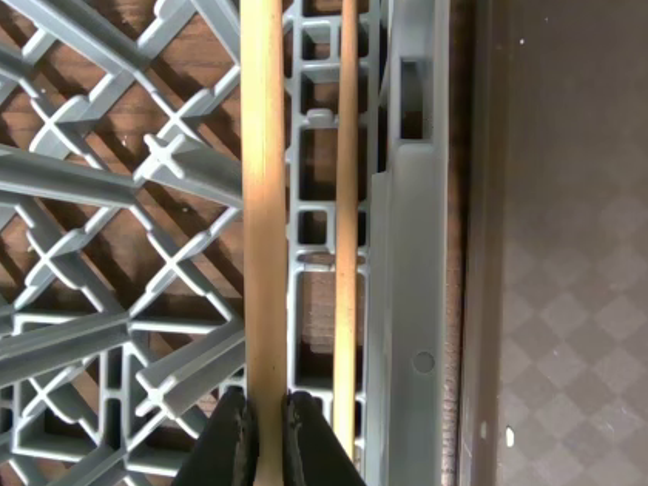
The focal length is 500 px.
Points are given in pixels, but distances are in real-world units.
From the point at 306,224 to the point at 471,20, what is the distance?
9.4 centimetres

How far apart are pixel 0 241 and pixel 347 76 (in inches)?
6.49

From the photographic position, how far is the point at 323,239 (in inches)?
7.19

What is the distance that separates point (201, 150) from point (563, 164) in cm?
13.0

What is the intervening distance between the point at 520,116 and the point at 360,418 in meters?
0.119

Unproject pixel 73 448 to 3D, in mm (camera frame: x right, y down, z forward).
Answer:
(-102, 84, 192)

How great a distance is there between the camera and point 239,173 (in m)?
0.148

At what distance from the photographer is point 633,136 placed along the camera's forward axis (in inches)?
7.19

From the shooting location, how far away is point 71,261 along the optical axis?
18.8 centimetres

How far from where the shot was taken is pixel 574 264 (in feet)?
0.604

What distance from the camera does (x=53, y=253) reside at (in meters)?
0.181

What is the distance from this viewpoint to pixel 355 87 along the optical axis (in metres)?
0.173

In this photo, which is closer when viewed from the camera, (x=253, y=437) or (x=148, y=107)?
(x=253, y=437)

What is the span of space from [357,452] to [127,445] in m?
0.088

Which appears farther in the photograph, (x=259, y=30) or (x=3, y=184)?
(x=3, y=184)

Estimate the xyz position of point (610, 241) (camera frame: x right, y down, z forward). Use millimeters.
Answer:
(96, -1, 183)

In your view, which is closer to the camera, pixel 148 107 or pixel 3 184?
pixel 3 184

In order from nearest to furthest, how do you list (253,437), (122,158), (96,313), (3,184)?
(253,437)
(3,184)
(96,313)
(122,158)

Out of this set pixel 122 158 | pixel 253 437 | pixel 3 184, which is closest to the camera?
pixel 253 437

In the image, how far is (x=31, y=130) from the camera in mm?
205

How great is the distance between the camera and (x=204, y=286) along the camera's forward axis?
0.590ft

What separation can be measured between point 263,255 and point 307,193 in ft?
0.326

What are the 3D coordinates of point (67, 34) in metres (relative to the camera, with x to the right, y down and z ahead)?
(-0.082, -0.067, 0.150)
